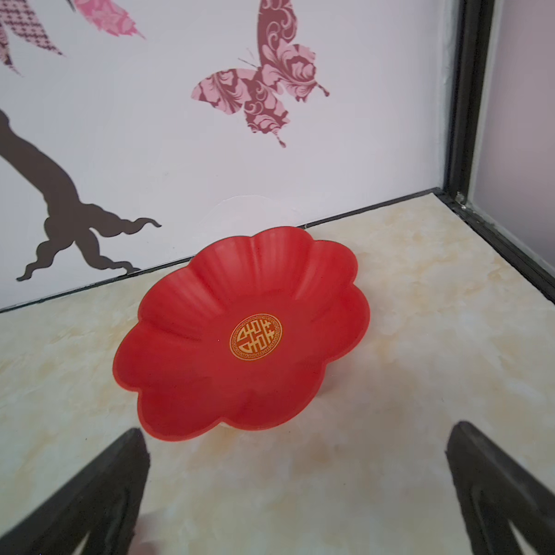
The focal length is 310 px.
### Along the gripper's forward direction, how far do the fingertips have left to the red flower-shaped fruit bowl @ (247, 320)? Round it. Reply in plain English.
The remaining forward travel before the fingers are even with the red flower-shaped fruit bowl @ (247, 320) is 0.24 m.

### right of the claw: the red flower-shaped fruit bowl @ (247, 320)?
nope

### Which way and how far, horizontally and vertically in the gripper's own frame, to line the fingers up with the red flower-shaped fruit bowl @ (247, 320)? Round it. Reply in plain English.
To center the red flower-shaped fruit bowl @ (247, 320) on the tool axis, the gripper moves 0.06 m left and 0.13 m down.

